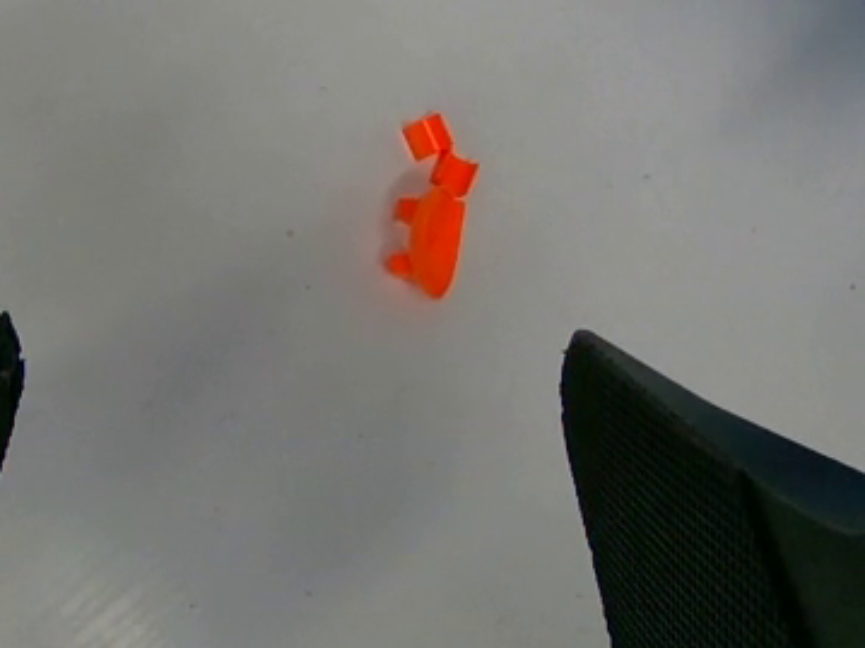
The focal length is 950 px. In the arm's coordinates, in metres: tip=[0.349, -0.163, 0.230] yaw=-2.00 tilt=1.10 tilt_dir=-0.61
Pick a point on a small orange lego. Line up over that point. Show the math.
Small orange lego: pixel (432, 215)
Going straight down, the gripper lands at: (111, 379)
Offset right in the picture ≈ 0.128 m
Offset up in the picture ≈ 0.072 m
Picture right, in the arm's axes = (cos(yaw), sin(yaw)) = (cos(-2.00), sin(-2.00)) = (-0.416, -0.909)
Picture up, in the arm's axes = (-sin(yaw), cos(yaw)) = (0.909, -0.416)
Move = offset right · picture right + offset up · picture up = 0.128 · (-0.416, -0.909) + 0.072 · (0.909, -0.416) = (0.012, -0.146) m
Target = tip + move = (0.349, -0.163) + (0.012, -0.146) = (0.361, -0.309) m
Length of the move = √(0.012² + (-0.146)²) = 0.146 m
Already lined up (within 0.02 m)? 0.146 ≥ 0.02, so no
